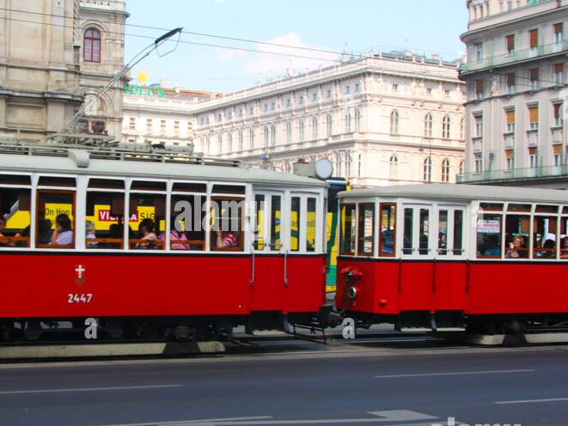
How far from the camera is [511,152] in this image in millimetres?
75849

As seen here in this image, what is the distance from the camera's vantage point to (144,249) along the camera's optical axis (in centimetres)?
1630

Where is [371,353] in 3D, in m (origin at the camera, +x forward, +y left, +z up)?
(17.76, -1.57, -2.53)

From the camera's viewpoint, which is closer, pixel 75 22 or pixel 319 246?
pixel 319 246

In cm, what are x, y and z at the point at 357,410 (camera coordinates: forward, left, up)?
(1119, -84, -224)

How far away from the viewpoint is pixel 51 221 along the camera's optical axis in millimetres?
15586

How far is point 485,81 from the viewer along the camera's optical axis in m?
79.4

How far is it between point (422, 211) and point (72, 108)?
79.2 feet

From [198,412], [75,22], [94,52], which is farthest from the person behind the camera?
[94,52]

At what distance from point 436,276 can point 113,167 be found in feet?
22.6

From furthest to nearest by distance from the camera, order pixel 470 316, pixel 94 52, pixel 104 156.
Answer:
pixel 94 52 → pixel 470 316 → pixel 104 156

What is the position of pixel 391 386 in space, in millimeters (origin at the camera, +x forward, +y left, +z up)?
(13269, -1439, -2339)

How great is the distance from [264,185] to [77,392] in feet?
21.1

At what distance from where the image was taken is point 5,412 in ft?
34.0

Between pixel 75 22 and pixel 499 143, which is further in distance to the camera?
pixel 499 143

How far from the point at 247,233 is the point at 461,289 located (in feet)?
16.1

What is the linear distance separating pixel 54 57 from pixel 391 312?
2517cm

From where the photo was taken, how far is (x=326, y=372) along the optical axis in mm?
14704

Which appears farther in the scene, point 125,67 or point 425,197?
point 125,67

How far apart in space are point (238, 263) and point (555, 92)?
5991 centimetres

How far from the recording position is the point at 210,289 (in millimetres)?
16864

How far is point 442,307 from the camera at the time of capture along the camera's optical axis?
19424mm

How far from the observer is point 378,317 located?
749 inches
